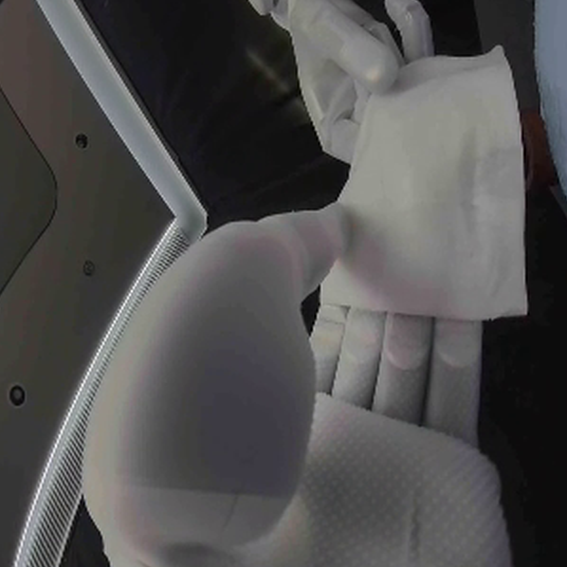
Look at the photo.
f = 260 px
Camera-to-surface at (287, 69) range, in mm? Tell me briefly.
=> Somewhere near 938 millimetres.
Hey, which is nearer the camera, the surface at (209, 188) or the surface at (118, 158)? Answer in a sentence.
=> The surface at (118, 158) is nearer the lens.
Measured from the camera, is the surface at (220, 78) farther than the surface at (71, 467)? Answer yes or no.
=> Yes
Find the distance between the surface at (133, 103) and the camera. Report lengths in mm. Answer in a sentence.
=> It's about 1171 millimetres away.
